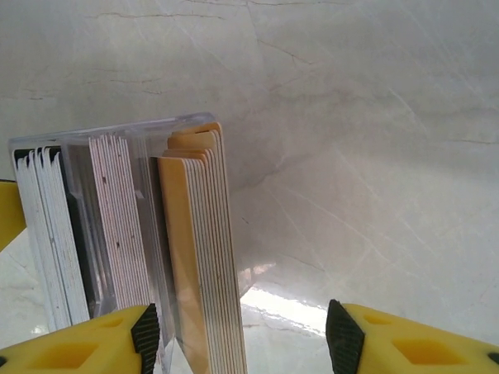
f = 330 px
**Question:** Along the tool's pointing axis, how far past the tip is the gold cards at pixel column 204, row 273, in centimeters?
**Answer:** approximately 0.8 centimetres

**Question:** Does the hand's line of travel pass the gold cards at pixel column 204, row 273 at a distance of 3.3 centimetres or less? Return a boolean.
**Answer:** true

